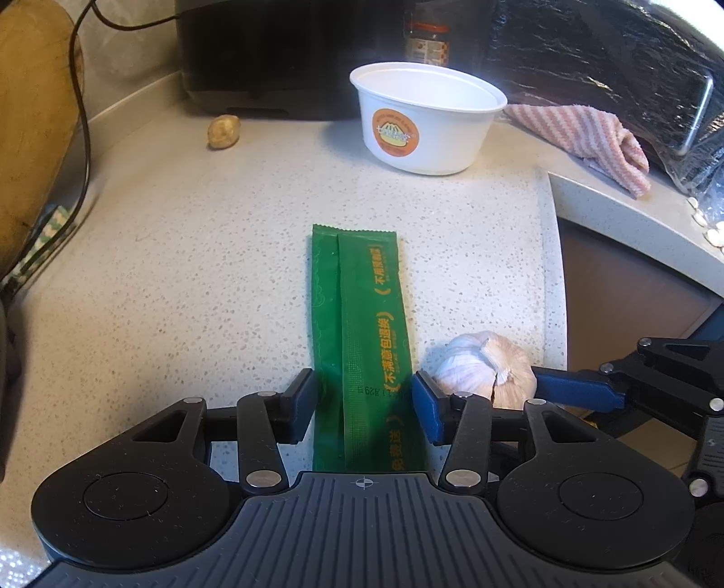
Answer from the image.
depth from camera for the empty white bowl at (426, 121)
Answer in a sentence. Relative to the camera, the empty white bowl at (426, 121) sits at a depth of 23.5 cm.
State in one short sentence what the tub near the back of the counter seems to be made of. It seems to be made of plastic.
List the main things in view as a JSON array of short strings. ["green packet with yellow writing", "garlic bulb", "white tub with an orange sticker", "striped cloth", "small round tan object", "jar", "wooden board", "black cable", "speckled counter", "black gripper"]
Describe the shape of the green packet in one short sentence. It is a long, narrow, flat rectangle.
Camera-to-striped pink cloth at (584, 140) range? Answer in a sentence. The distance between the lens and the striped pink cloth at (584, 140) is 33.0 cm.
